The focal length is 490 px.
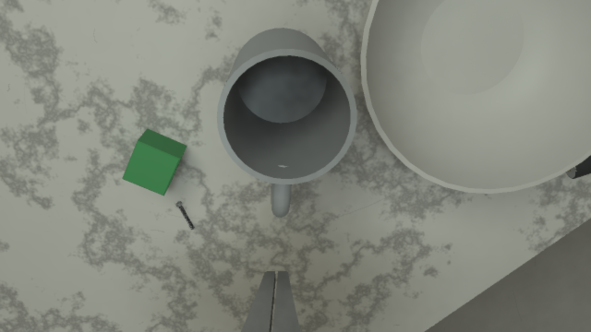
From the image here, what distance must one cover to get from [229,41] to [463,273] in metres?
0.255

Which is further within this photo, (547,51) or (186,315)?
(186,315)

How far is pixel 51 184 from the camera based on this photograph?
0.348m

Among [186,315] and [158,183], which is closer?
[158,183]

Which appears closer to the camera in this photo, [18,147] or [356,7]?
[356,7]

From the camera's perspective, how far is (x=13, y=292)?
37.7 centimetres

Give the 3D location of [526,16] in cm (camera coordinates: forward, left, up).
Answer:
(31.9, -15.1, 9.8)

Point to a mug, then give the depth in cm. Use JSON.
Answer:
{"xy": [285, 112], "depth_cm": 33.4}

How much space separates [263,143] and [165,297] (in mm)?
176

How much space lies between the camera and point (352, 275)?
388 millimetres

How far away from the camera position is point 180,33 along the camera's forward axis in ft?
1.037

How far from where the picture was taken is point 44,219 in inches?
14.05

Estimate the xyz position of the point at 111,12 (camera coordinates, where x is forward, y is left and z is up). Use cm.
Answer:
(30.9, 11.7, 9.7)

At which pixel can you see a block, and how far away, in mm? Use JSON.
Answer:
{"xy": [154, 161], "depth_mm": 315}

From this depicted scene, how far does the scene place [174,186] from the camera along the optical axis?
353 millimetres

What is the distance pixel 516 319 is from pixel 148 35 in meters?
0.647

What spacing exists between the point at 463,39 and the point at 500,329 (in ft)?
1.771

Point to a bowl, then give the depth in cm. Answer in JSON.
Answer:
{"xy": [480, 88], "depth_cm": 33.5}

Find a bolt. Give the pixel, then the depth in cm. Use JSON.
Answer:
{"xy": [185, 214], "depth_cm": 35.8}

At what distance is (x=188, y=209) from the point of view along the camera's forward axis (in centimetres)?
36.0

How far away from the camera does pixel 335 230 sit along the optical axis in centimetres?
37.3
